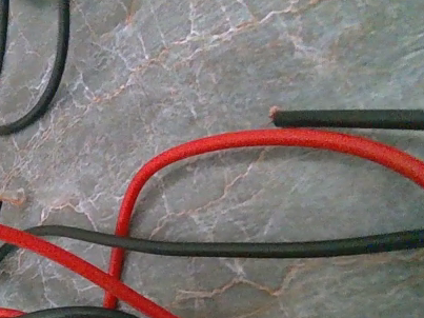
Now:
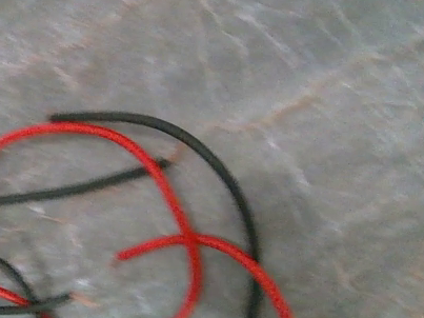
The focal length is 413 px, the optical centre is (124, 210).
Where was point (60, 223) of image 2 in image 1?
[274, 297]
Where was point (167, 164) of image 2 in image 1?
out of view
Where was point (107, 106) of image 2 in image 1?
[391, 102]
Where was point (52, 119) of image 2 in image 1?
[275, 122]
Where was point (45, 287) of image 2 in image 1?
out of view
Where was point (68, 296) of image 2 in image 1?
out of view
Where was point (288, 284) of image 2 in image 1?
out of view
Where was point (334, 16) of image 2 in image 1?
out of view
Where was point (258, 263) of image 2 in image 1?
out of view
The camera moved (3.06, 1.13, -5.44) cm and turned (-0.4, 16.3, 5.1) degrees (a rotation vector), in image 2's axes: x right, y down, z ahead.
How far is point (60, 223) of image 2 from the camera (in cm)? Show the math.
Match in image 1: (274, 297)
Lens distortion: small
With the camera's turn undone = (274, 297) rotated by (0.4, -16.3, -5.1) degrees = (157, 281)
Disparity in x = 157 - 60 = 97 px
Pixels from centre = 157 - 124 = 33 px
Depth = (focal length * move right - pixels from centre * move ahead) / disparity = (413 * 3.06 - 33 * (-5.44)) / 97 = (1263.78 - (-179.52)) / 97 = 1443.3 / 97 = 14.9 cm
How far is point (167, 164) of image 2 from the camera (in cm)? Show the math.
Match in image 1: out of view, so can't triangulate
Estimated depth ≈ 13.4 cm
